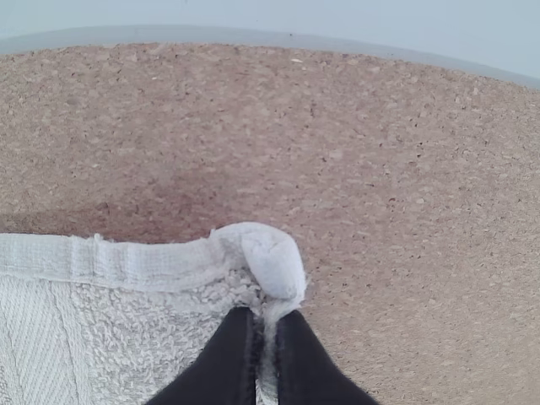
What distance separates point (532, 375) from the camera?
0.117 metres

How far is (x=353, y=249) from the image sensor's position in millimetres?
102

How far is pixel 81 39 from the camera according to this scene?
8.9cm

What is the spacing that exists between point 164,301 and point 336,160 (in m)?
0.048

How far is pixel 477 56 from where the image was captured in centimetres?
10.1

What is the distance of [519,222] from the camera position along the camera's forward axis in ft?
0.352

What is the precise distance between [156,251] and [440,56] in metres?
0.079

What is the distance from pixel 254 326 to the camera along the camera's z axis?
92 millimetres

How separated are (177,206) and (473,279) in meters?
0.074

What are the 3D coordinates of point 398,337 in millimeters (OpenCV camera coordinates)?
(30, 31, 108)

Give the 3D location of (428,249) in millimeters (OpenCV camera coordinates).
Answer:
(36, 9, 105)

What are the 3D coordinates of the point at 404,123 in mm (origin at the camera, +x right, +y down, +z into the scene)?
(29, -20, 100)

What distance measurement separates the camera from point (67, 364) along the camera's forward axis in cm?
9.7

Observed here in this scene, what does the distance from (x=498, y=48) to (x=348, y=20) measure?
42 millimetres

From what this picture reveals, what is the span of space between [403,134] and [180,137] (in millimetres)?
49

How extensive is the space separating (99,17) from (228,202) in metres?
0.052

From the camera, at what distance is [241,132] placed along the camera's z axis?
9.6cm

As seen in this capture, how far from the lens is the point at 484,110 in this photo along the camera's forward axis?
0.102m
